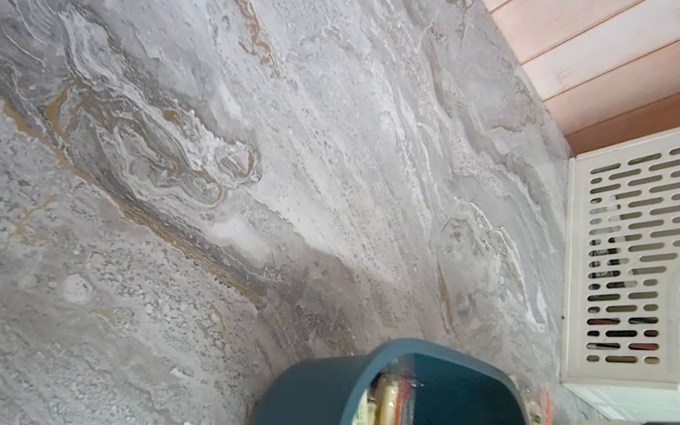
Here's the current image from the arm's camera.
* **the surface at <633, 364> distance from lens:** 17 in
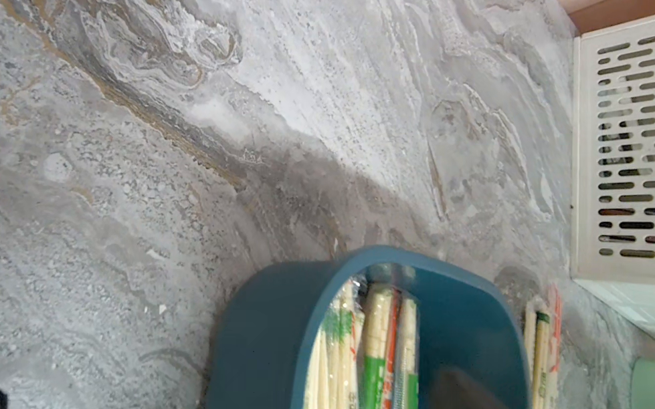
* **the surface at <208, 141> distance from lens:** 8 in
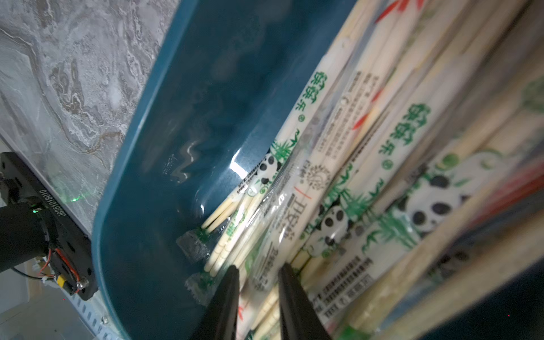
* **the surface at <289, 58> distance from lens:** 4 in
